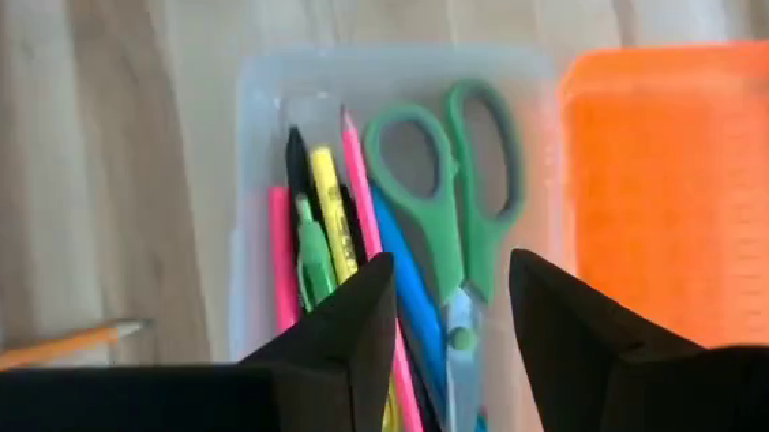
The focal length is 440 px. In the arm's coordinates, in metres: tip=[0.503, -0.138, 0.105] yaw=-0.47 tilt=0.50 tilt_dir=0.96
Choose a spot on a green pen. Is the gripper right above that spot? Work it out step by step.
Green pen: pixel (317, 282)
Where the gripper would land: (418, 259)
Error right in the picture ≈ -0.043 m
Error up in the picture ≈ -0.010 m
Picture right, in the arm's axes = (cos(yaw), sin(yaw)) = (cos(-0.47), sin(-0.47)) = (0.892, -0.453)
Picture up, in the arm's axes = (-sin(yaw), cos(yaw)) = (0.453, 0.892)
Move = error right × picture right + error up × picture up = -0.043 × (0.892, -0.453) + (-0.010) × (0.453, 0.892) = (-0.043, 0.011) m
New position = tip + move = (0.503, -0.138) + (-0.043, 0.011) = (0.460, -0.127) m
Length of the move = √((-0.043)² + 0.011²) = 0.044 m
Lined up (within 0.02 m)? 0.044 ≥ 0.02, so no
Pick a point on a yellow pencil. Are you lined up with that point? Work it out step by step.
Yellow pencil: pixel (321, 156)
Where the gripper would land: (418, 259)
Error right in the picture ≈ -0.042 m
Error up in the picture ≈ 0.044 m
Picture right, in the arm's axes = (cos(yaw), sin(yaw)) = (cos(-0.47), sin(-0.47)) = (0.892, -0.453)
Picture up, in the arm's axes = (-sin(yaw), cos(yaw)) = (0.453, 0.892)
Move = error right × picture right + error up × picture up = -0.042 × (0.892, -0.453) + 0.044 × (0.453, 0.892) = (-0.018, 0.058) m
New position = tip + move = (0.503, -0.138) + (-0.018, 0.058) = (0.485, -0.080) m
Length of the move = √((-0.018)² + 0.058²) = 0.061 m
Lined up (within 0.02 m)? 0.061 ≥ 0.02, so no
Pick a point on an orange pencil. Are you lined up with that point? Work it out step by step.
Orange pencil: pixel (33, 355)
Where the gripper would land: (418, 259)
Error right in the picture ≈ -0.164 m
Error up in the picture ≈ -0.042 m
Picture right, in the arm's axes = (cos(yaw), sin(yaw)) = (cos(-0.47), sin(-0.47)) = (0.892, -0.453)
Picture up, in the arm's axes = (-sin(yaw), cos(yaw)) = (0.453, 0.892)
Move = error right × picture right + error up × picture up = -0.164 × (0.892, -0.453) + (-0.042) × (0.453, 0.892) = (-0.165, 0.037) m
New position = tip + move = (0.503, -0.138) + (-0.165, 0.037) = (0.338, -0.101) m
Length of the move = √((-0.165)² + 0.037²) = 0.169 m
Lined up (within 0.02 m)? 0.169 ≥ 0.02, so no
